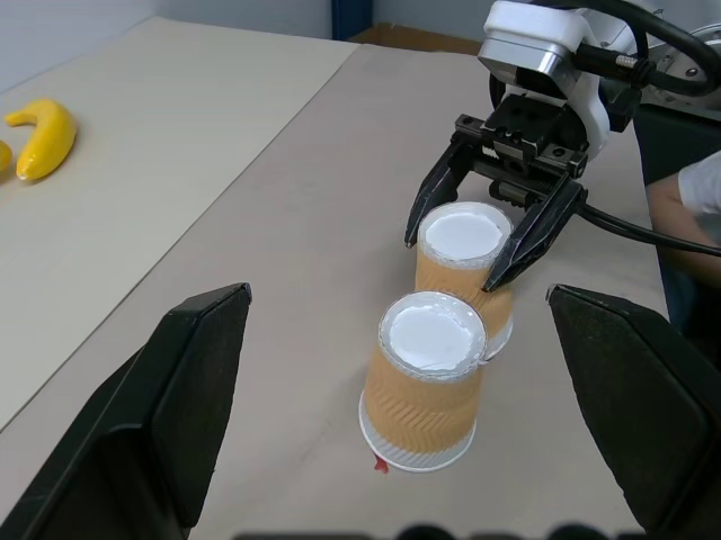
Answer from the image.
the point at (78, 114) depth from viewpoint (millimetres): 547
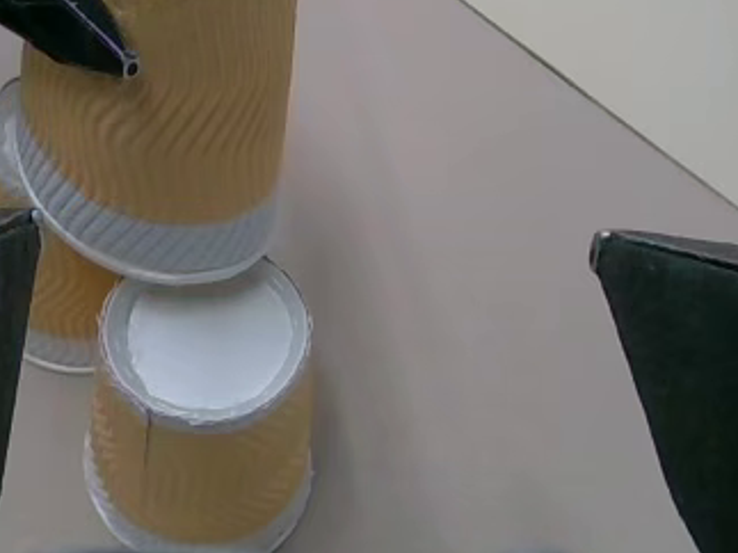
the point at (245, 71) depth from viewpoint (millimetres): 191
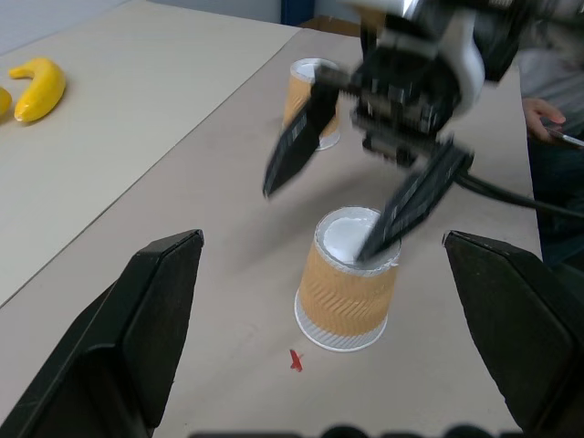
the point at (14, 135) depth from viewpoint (millimetres): 423
